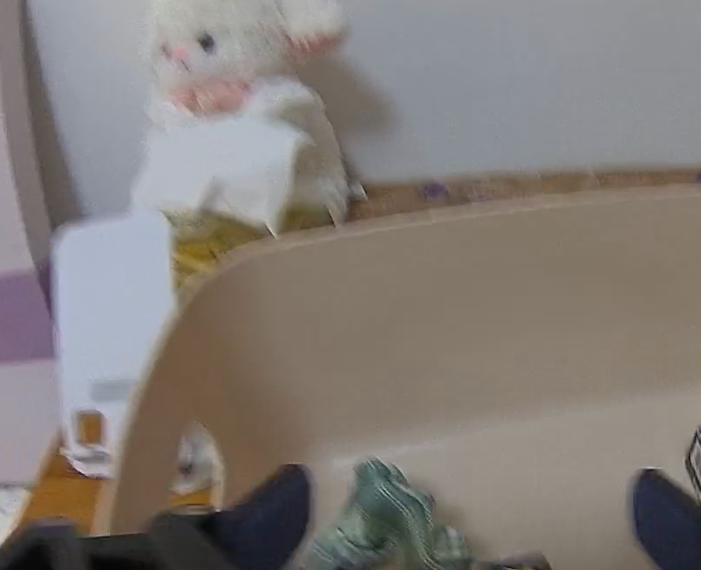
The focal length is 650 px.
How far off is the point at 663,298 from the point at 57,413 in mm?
589

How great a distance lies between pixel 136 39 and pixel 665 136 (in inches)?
19.34

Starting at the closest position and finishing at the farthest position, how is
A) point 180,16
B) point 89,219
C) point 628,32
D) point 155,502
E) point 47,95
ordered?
point 155,502 < point 180,16 < point 628,32 < point 47,95 < point 89,219

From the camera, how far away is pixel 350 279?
0.27 metres

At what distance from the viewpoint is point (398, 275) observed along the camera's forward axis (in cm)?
26.7

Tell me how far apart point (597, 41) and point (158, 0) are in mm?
358

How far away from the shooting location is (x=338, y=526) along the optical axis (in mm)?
244

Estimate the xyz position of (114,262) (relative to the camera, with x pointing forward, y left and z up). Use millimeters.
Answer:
(297, 113, 12)

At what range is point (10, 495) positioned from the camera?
0.68 metres

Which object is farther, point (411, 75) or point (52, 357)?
point (52, 357)

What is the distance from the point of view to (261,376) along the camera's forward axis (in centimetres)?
27.2

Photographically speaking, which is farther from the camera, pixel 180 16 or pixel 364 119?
pixel 364 119

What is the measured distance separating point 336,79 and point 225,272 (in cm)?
34.9

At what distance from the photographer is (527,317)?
27.6 centimetres

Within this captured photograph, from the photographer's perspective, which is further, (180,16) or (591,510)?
(180,16)

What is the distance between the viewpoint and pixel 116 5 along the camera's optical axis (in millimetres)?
526

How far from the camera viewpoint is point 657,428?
0.932ft

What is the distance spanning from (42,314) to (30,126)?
18.9cm

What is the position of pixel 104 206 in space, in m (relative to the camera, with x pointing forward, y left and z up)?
(0.635, 0.256, 0.082)

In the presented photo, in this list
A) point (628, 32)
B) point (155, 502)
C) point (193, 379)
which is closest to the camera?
point (155, 502)

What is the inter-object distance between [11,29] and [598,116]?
21.47 inches

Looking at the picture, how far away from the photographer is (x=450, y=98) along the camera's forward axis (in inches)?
21.57

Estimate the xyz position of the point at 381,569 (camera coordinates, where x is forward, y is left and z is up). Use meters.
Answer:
(0.234, -0.009, -0.109)
